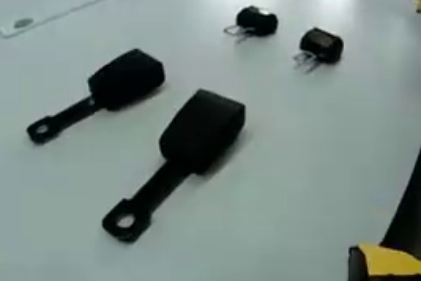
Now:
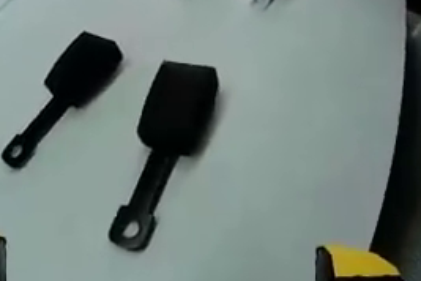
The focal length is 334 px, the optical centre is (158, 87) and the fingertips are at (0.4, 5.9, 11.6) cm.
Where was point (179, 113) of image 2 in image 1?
[202, 135]
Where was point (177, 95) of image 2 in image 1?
[204, 119]
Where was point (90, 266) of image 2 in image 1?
[77, 244]
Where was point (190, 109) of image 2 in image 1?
[212, 134]
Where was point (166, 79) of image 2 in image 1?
[197, 104]
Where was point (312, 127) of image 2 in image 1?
[321, 178]
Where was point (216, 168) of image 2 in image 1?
[225, 189]
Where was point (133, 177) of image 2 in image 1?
[142, 178]
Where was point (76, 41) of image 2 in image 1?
[126, 55]
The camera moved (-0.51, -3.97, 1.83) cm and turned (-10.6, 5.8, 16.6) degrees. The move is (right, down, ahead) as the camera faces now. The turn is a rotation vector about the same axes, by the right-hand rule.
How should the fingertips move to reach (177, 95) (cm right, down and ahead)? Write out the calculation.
Match in image 1: (204, 119)
Lens distortion: small
Without the rotation = (204, 119) rotated by (10.6, -5.8, -16.6) degrees = (169, 48)
Shift in y = 48 - 95 = -47 px
Pixels from centre = 48 - 87 = -39 px
Depth = (focal length * move down - pixels from centre * move ahead) / shift = (334 * (-3.97) - (-39) * 1.83) / (-47) = (-1325.98 - (-71.37)) / (-47) = -1254.61 / (-47) = 26.7 cm
Right of the camera = (x - centre x) * depth / focal length = (177 - 158) * 26.7 / 334 = 1.5 cm
Down from the camera = (y - centre y) * depth / focal length = (95 - 87) * 26.7 / 334 = 0.6 cm
Offset = (right, down, depth) - fingertips = (1.5, 0.6, 26.7) - (0.4, 5.9, 11.6) = (1.1, -5.3, 15.1) cm
Between the fingers? no
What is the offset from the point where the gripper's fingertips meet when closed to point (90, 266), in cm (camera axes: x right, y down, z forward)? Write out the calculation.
Match in image 1: (77, 244)
Lens distortion: noticeable, but triangulation still works here
Without the rotation = (77, 244) rotated by (10.6, -5.8, -16.6) degrees = (86, 197)
Shift in y = 197 - 266 = -69 px
Pixels from centre = 197 - 87 = 110 px
Depth = (focal length * move down - pixels from centre * move ahead) / shift = (334 * (-3.97) - 110 * 1.83) / (-69) = (-1325.98 - 201.3) / (-69) = -1527.28 / (-69) = 22.1 cm
Right of the camera ~ -5.1 cm
Down from the camera ~ 13.3 cm
Offset = (right, down, depth) - fingertips = (-5.1, 13.3, 22.1) - (0.4, 5.9, 11.6) = (-5.5, 7.4, 10.5) cm
Between the fingers? no
